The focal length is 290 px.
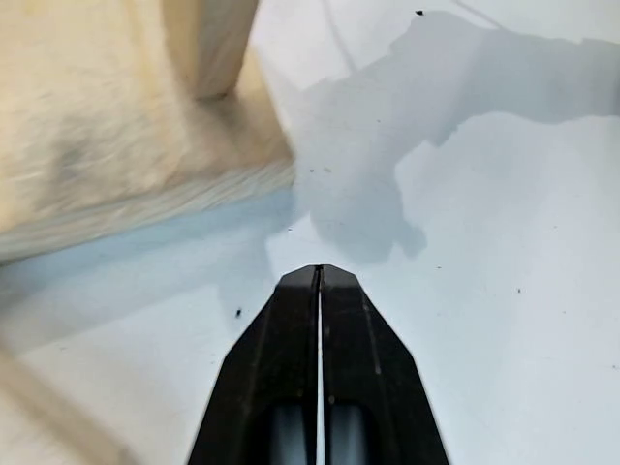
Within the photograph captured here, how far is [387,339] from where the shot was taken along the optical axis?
6.4 centimetres

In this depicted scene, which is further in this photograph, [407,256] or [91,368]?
[407,256]

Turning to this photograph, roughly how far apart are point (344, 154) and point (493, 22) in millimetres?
178

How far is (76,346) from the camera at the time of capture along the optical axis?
4.32 inches

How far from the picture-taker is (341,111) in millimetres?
167

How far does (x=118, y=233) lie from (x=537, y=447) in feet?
0.671

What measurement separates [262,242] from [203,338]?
0.047 metres

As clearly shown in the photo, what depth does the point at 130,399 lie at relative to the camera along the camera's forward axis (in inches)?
4.30

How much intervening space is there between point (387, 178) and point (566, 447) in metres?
0.155

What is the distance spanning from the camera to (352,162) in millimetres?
158

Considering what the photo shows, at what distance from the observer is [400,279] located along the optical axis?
144 millimetres

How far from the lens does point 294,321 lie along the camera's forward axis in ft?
0.221

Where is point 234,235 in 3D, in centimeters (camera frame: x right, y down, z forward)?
(-3.7, -0.8, 13.2)

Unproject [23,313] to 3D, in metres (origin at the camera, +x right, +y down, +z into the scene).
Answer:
(-0.109, 0.022, 0.108)

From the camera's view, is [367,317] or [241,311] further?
[241,311]

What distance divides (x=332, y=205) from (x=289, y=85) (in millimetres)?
74

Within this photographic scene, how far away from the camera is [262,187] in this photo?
13.5cm

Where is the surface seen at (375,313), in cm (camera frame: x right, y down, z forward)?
(1.4, 1.4, 6.9)

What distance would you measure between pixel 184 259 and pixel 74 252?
0.041 meters

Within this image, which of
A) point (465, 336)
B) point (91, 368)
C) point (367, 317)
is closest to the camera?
point (367, 317)

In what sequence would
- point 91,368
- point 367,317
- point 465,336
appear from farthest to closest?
point 465,336 → point 91,368 → point 367,317

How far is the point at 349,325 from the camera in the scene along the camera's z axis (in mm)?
66
